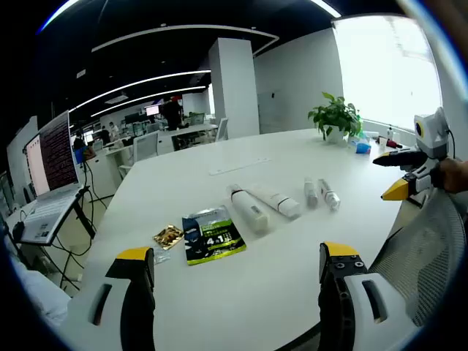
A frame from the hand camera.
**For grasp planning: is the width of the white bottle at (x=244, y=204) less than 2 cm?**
no

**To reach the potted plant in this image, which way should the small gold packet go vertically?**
up

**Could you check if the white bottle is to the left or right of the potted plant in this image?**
left

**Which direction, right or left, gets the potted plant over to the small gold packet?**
left

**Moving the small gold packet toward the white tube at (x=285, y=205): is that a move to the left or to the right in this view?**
right

